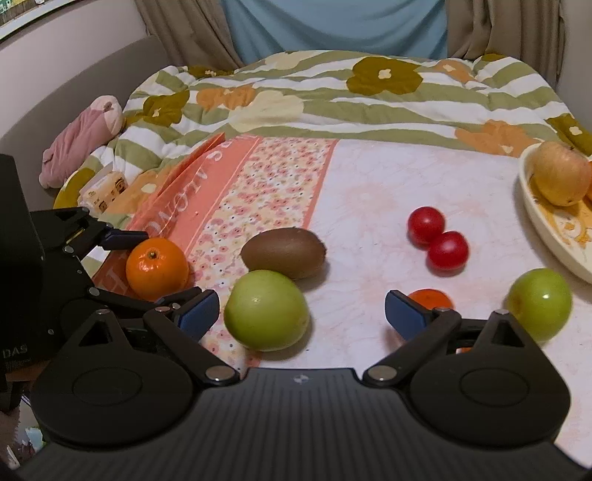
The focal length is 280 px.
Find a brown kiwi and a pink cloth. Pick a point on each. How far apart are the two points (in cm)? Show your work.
Brown kiwi: pixel (284, 252), depth ≈ 19.1 cm
Pink cloth: pixel (79, 141), depth ≈ 67.8 cm
Gap in the image plane ≈ 79.9 cm
Depth gap = 67.8 - 19.1 = 48.7 cm
Distance = sqrt(gap in the image plane^2 + depth gap^2) = sqrt(79.9^2 + 48.7^2) = 93.6 cm
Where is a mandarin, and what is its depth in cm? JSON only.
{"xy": [431, 298], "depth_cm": 15.3}
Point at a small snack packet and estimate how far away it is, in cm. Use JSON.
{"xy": [106, 192], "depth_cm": 61.2}
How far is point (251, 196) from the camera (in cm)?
29.4
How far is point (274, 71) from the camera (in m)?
1.025
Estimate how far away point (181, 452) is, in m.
0.032
